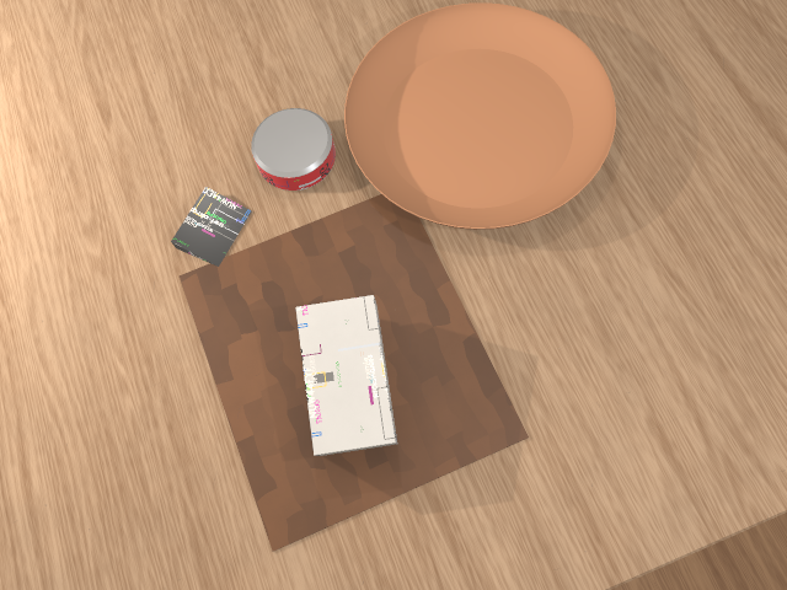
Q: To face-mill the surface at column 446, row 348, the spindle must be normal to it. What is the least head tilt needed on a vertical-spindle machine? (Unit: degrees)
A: 0
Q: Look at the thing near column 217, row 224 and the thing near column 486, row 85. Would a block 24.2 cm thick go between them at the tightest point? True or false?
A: false
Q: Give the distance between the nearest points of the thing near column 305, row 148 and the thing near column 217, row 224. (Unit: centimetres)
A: 3.5
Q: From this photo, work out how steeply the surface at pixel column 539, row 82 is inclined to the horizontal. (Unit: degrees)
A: 0
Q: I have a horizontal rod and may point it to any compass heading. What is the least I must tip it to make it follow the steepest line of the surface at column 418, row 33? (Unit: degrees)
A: 39
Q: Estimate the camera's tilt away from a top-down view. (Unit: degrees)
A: 22
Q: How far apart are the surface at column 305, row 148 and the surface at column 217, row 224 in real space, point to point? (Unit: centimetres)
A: 12.1
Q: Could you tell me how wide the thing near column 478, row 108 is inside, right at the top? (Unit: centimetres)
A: 27.7
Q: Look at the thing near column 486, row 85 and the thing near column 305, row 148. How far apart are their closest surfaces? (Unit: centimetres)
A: 1.6
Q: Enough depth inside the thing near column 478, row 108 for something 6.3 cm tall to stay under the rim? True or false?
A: false
